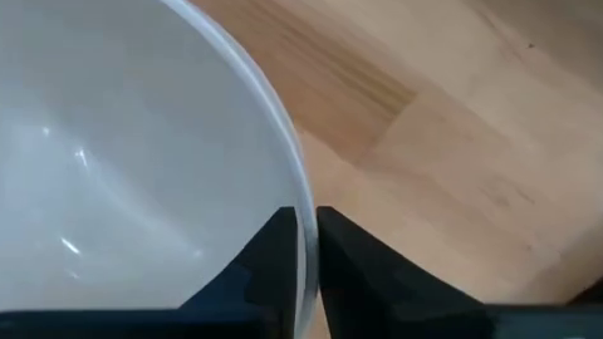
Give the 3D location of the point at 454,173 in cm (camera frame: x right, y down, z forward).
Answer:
(5.9, 0.2, 16.5)

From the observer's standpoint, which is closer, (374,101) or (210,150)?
(210,150)

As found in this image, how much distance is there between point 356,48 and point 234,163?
6.8 centimetres

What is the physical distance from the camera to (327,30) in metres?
0.153

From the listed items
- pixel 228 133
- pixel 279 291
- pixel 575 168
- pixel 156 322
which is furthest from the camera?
pixel 575 168

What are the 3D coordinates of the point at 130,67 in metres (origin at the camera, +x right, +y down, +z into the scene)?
(-0.051, -0.031, 0.117)

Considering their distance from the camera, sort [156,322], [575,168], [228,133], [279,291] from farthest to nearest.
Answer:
[575,168] > [228,133] > [279,291] > [156,322]

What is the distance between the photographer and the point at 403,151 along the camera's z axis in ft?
0.538

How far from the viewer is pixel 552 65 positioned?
0.147 m

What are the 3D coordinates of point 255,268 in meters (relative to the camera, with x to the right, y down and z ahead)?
(-0.008, 0.017, 0.070)

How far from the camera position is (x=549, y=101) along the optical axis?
0.151 m

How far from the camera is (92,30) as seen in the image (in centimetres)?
10.9

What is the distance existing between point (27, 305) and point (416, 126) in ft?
0.503

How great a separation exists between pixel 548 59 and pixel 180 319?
15.6 centimetres

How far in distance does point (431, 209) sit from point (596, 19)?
3.36 inches

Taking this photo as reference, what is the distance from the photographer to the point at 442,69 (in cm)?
15.2

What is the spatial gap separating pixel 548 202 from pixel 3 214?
0.199 m

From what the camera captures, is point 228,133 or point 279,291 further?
point 228,133

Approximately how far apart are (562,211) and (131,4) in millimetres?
167

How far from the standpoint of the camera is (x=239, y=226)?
0.422 feet

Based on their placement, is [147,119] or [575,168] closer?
[147,119]

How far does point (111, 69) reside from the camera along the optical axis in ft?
0.387

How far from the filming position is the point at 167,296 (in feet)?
0.449
